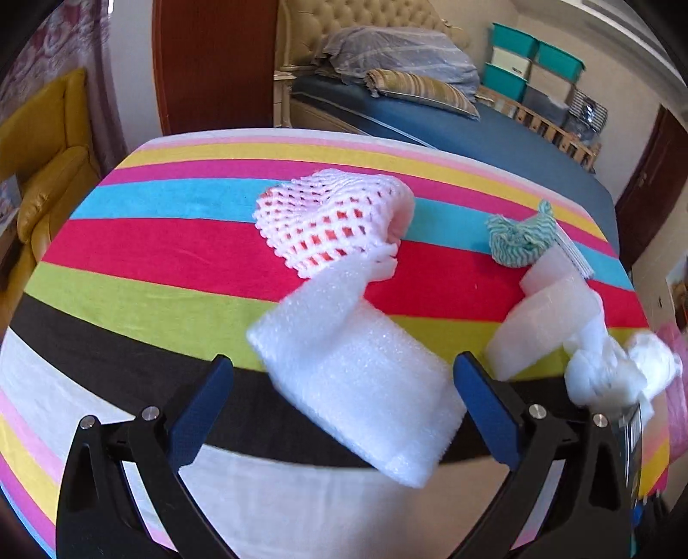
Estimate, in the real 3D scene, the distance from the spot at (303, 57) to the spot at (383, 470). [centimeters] 197.2 centimeters or so.
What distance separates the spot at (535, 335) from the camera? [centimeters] Approximately 10.8 centimeters.
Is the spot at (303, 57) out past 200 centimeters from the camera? no
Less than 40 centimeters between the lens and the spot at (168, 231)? yes
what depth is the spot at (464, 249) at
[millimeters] Close to 205 millimeters.
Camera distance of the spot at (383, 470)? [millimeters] About 99 millimeters from the camera.
